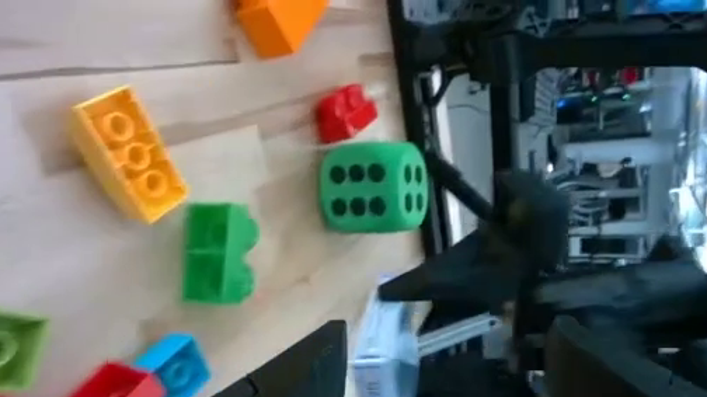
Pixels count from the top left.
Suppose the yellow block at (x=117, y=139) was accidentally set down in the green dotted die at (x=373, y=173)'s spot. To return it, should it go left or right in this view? Left
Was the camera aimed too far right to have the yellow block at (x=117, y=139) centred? Yes
